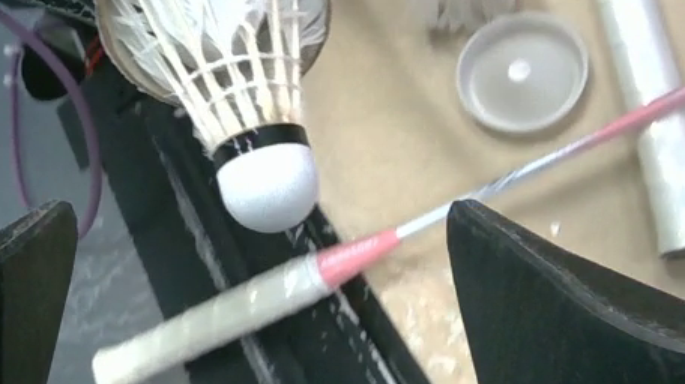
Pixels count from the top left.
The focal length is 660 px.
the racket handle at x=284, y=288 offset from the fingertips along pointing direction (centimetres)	8
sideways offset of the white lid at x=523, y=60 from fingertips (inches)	right 5
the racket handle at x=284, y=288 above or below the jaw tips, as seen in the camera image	below
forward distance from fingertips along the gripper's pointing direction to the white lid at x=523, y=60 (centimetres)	17
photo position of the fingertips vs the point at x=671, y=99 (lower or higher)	lower
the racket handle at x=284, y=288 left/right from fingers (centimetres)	right 1
